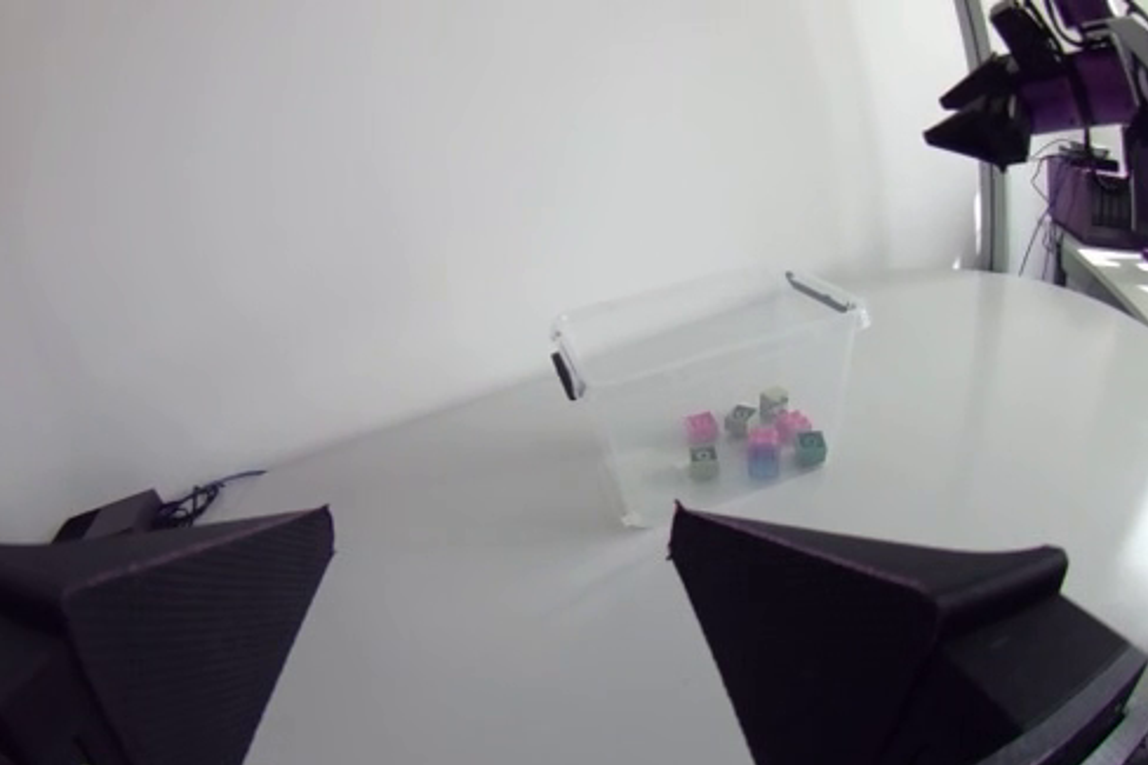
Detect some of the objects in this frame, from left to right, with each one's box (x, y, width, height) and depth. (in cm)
1. clear plastic box: [553, 268, 317, 259]; 58.0 cm
2. pink cube: [685, 412, 35, 33]; 43.3 cm
3. green cube: [689, 445, 31, 38]; 45.7 cm
4. blue cube: [748, 447, 33, 33]; 46.7 cm
5. green cube: [795, 431, 33, 35]; 46.6 cm

